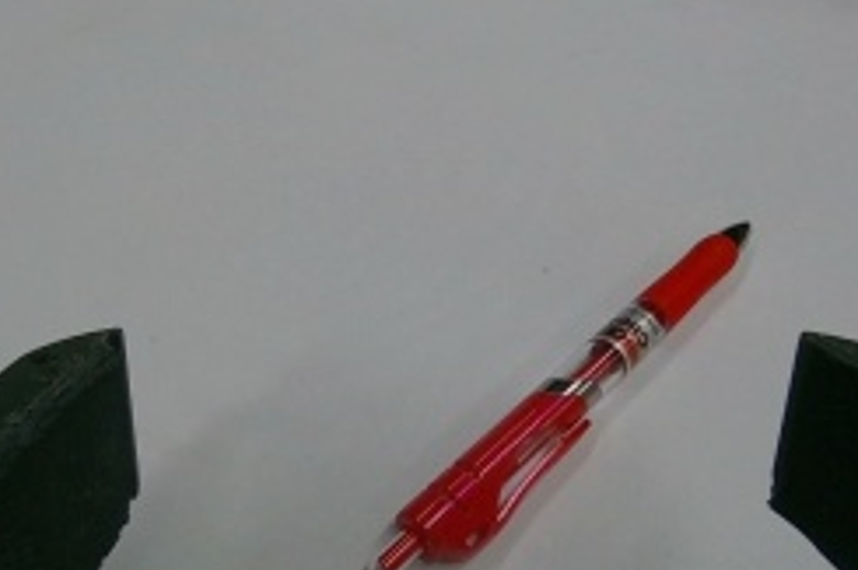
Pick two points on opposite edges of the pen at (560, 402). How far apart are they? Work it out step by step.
Real size ≈ 1.4 cm
Opposite edges: (543, 385), (587, 429)
Apparent size = √((587 - 543)² + (429 - 385)²) = 62 px
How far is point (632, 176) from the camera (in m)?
0.245
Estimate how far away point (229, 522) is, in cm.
16.0
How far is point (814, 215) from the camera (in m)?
0.237
